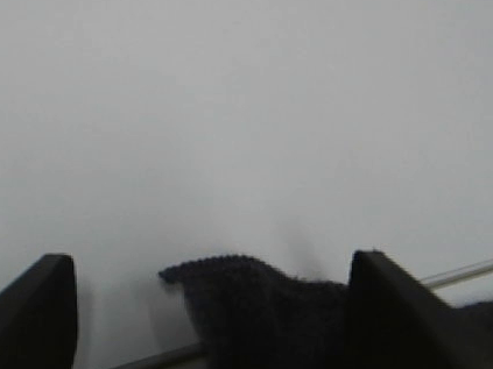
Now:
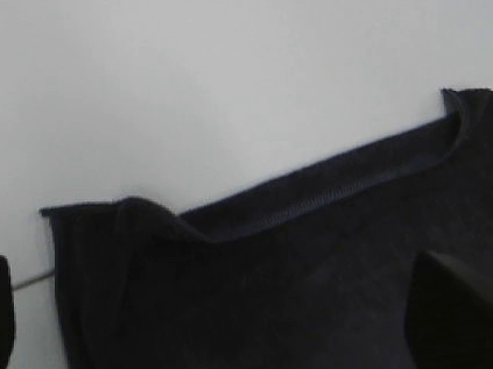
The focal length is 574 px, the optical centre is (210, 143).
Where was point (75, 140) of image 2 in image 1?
[91, 165]
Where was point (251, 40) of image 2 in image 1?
[400, 51]
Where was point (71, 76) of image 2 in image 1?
[102, 67]
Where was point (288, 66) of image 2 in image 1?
[468, 93]
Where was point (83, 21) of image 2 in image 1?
out of view
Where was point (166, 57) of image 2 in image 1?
[261, 59]
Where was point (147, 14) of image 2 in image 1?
[234, 1]
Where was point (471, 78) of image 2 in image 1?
out of view
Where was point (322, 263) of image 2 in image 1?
out of view
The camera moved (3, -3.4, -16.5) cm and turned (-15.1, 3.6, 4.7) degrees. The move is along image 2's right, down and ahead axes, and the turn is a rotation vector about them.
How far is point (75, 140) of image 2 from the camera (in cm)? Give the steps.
Match in image 1: (91, 165)
Lens distortion: small
Without the rotation = (91, 165) rotated by (15.1, -3.6, -4.7) degrees = (45, 23)
Shift in y = 23 - 140 = -117 px
Pixels from centre = 23 - 143 = -120 px
Depth = (focal length * move down - pixels from centre * move ahead) / shift = (574 * (-3.4) - (-120) * (-16.5)) / (-117) = (-1951.6 - 1980) / (-117) = -3931.6 / (-117) = 33.6 cm
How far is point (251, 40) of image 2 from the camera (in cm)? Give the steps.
Match in image 1: (400, 51)
Lens distortion: small
Without the rotation = (400, 51) rotated by (15.1, -3.6, -4.7) degrees = (360, -127)
Shift in y = -127 - 40 = -167 px
Pixels from centre = -127 - 143 = -270 px
Depth = (focal length * move down - pixels from centre * move ahead) / shift = (574 * (-3.4) - (-270) * (-16.5)) / (-167) = (-1951.6 - 4455) / (-167) = -6406.6 / (-167) = 38.4 cm
